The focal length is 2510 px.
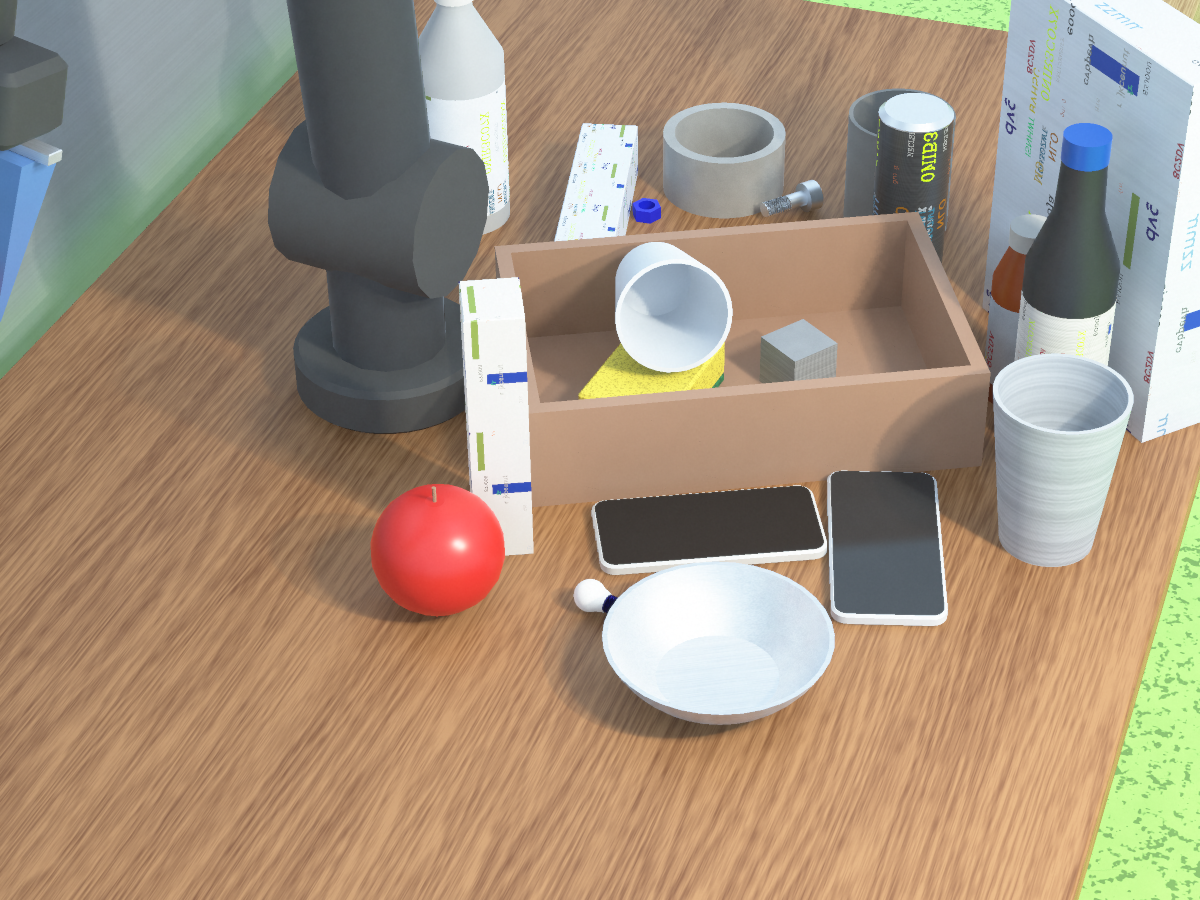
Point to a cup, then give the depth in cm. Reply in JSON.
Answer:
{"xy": [1053, 464], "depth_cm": 151.3}

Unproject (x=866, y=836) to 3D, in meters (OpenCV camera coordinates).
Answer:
(0.147, 0.214, 1.388)

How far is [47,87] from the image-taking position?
1.18 meters

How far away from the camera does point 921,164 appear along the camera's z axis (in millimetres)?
1766

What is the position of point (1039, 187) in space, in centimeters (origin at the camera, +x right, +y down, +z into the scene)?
(29.7, -17.7, 169.4)

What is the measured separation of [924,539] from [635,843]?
314 millimetres

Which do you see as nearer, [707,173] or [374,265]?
[374,265]

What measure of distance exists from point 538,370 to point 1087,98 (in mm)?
416

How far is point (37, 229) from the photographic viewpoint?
6.071 ft

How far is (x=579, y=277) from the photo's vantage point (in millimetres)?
1754

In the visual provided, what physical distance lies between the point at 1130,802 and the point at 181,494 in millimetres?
1018

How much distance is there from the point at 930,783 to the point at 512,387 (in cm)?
34.1

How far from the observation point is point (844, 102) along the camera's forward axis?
2051 millimetres

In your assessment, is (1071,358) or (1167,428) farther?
(1167,428)

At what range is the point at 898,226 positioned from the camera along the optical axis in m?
1.76

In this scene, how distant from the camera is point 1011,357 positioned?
5.517ft

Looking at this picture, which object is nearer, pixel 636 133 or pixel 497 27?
pixel 636 133

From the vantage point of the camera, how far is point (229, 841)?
4.562 feet

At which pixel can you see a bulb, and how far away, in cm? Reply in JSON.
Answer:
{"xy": [593, 596], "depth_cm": 153.0}
